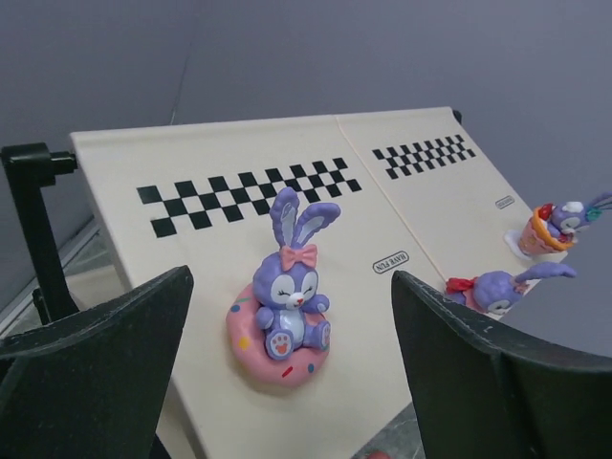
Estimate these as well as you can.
Project the fingertip-to-pink bow at (304, 255) vector onto the approach axis: how long is it? Tell me briefly.
=> 3.4 centimetres ahead.
If the hand keeps moving straight where it points, how far until the fingertips are level with the purple bunny at (285, 281)? Tell me briefly.
=> Something like 2.1 centimetres.
how far is the purple bunny at (285, 281) off the gripper centerline, left or right? Tell me briefly.
=> Looks like 0.4 centimetres left.
